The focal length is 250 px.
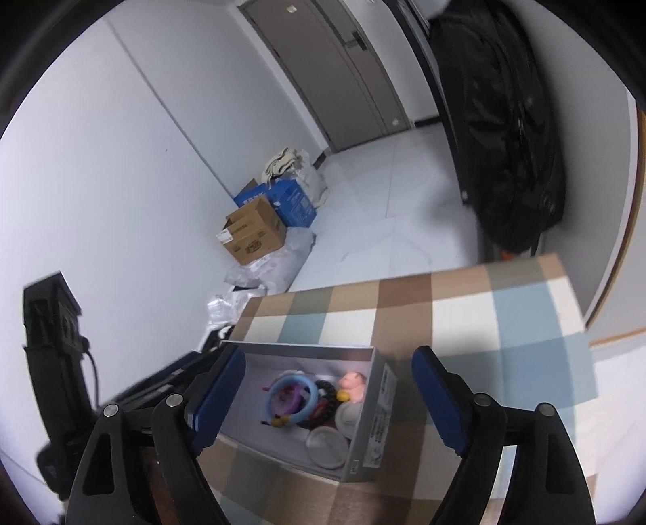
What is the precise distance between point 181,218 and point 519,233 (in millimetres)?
1208

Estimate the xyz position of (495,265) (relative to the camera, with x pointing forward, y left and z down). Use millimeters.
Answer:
(221, -175, -16)

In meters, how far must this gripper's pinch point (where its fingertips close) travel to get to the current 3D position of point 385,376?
0.073

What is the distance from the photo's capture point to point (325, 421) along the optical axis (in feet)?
0.618

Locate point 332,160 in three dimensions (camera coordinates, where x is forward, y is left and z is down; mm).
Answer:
(2168, -21, -1141)

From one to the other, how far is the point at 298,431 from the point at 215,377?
0.165 meters

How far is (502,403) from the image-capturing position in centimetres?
13.9

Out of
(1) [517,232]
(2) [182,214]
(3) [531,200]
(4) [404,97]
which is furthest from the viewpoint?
(4) [404,97]

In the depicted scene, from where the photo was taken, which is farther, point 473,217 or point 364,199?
point 364,199

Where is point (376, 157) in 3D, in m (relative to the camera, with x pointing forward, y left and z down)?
(1.732, -0.356, -0.950)

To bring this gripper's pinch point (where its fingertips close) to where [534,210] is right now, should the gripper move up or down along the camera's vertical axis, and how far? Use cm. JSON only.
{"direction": "up", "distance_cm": 13.8}

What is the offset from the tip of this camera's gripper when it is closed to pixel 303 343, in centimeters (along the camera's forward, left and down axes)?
(15.7, 3.2, 3.7)

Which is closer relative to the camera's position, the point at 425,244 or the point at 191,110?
the point at 425,244

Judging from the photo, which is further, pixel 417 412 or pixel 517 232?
pixel 517 232

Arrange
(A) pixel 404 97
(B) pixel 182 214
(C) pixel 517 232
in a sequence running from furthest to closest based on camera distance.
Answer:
(A) pixel 404 97 > (B) pixel 182 214 > (C) pixel 517 232

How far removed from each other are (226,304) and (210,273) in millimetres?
190

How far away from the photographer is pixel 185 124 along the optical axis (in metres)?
0.973

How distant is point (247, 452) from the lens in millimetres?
209

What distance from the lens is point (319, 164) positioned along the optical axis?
7.220ft

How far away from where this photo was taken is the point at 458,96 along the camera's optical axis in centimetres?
26.0

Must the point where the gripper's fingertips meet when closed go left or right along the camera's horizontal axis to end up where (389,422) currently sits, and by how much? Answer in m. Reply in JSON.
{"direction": "right", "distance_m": 0.048}

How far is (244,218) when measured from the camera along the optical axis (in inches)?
40.77

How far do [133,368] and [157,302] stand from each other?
0.295 meters

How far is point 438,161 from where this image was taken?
4.206 feet

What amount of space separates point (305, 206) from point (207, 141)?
69.7 centimetres

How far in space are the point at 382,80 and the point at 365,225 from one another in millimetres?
1565

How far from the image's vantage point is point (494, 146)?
0.248 m
